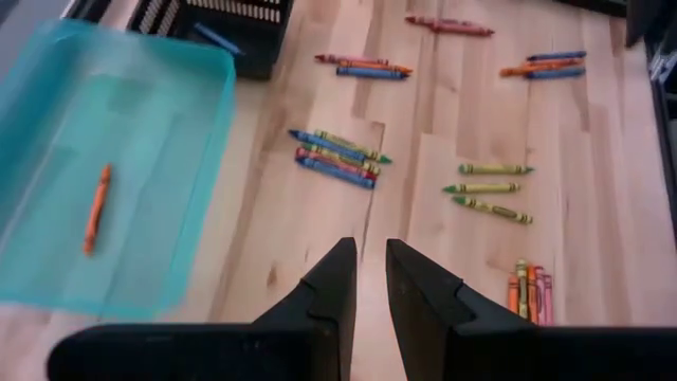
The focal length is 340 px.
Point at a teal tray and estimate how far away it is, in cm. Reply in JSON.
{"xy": [116, 96], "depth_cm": 37.4}
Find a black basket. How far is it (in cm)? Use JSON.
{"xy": [248, 20], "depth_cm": 42.5}
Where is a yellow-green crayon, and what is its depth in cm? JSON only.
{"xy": [467, 201], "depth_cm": 37.9}
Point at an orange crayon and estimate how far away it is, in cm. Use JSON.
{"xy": [104, 181], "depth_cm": 33.7}
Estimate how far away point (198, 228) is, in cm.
33.0
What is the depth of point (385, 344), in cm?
32.5
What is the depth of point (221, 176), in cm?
36.1
